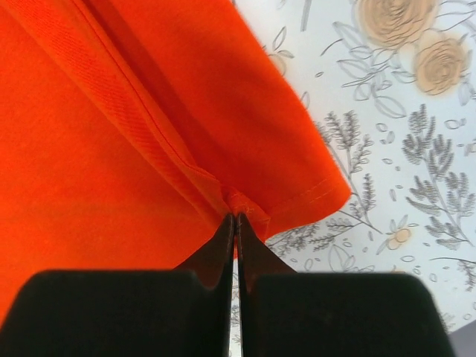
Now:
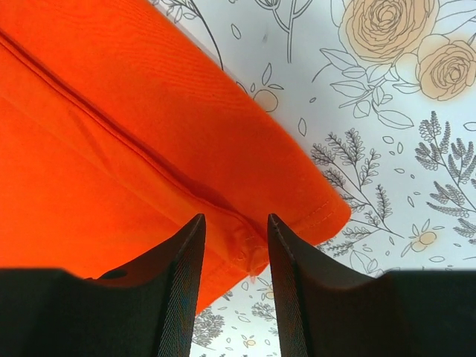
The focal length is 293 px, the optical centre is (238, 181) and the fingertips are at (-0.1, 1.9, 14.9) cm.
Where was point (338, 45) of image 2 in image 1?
[350, 22]
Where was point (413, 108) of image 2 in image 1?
[406, 99]
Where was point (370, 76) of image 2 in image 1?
[374, 60]
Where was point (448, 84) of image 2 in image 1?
[438, 79]
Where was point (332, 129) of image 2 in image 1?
[333, 109]
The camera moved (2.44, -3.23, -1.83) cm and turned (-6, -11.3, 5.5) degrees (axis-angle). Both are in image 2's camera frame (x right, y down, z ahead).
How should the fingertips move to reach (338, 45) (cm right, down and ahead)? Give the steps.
Match in image 1: (350, 22)
Lens distortion: small
Without the rotation = (350, 22) rotated by (6, 11.3, -5.5) degrees = (413, -55)
Disparity in y = -55 - 45 = -100 px
Pixels from centre = -55 - 181 = -236 px
Depth = (focal length × move down - pixels from centre × move ahead) / disparity = (293 × (-3.23) - (-236) × (-1.83)) / (-100) = (-946.39 - 431.88) / (-100) = -1378.27 / (-100) = 13.8 cm
Right of the camera = (x - centre x) × depth / focal length = (338 - 238) × 13.8 / 293 = 4.7 cm
Down from the camera = (y - centre y) × depth / focal length = (45 - 181) × 13.8 / 293 = -6.4 cm
From the fingertips = (right, down, depth) - fingertips = (4.7, -6.4, 13.8) - (-0.1, 1.9, 14.9) = (4.8, -8.3, -1.1) cm
Is that point where the fingertips would close? no
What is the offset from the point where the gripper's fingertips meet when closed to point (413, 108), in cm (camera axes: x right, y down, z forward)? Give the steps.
Match in image 1: (406, 99)
Lens distortion: small
Without the rotation = (406, 99) rotated by (6, 11.3, -5.5) degrees = (491, 27)
Disparity in y = 27 - 108 = -81 px
Pixels from centre = 27 - 181 = -154 px
Depth = (focal length × move down - pixels from centre × move ahead) / disparity = (293 × (-3.23) - (-154) × (-1.83)) / (-81) = (-946.39 - 281.82) / (-81) = -1228.21 / (-81) = 15.2 cm
Right of the camera = (x - centre x) × depth / focal length = (413 - 238) × 15.2 / 293 = 9.1 cm
Down from the camera = (y - centre y) × depth / focal length = (108 - 181) × 15.2 / 293 = -3.8 cm
From the fingertips = (right, down, depth) - fingertips = (9.1, -3.8, 15.2) - (-0.1, 1.9, 14.9) = (9.2, -5.7, 0.3) cm
Is that point where the fingertips would close? no
